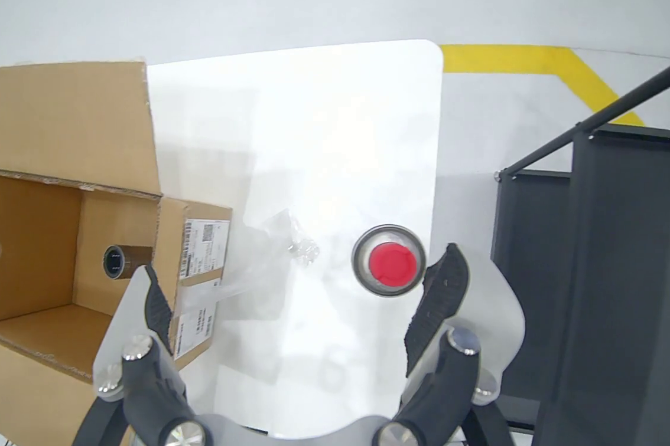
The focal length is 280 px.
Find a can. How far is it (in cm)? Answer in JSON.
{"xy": [387, 266], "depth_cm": 20.7}
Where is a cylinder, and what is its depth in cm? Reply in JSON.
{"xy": [115, 261], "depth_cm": 40.6}
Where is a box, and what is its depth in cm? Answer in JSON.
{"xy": [54, 121], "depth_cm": 27.5}
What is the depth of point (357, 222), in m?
0.403
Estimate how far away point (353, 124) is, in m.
0.399
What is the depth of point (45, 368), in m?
0.337
